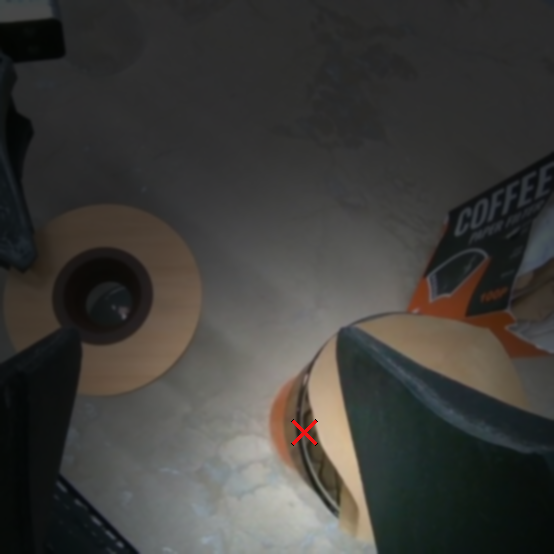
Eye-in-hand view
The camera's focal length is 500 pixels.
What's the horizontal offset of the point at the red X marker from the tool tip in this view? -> Right 4.3 centimeters
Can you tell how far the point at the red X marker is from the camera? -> 22.8 centimeters
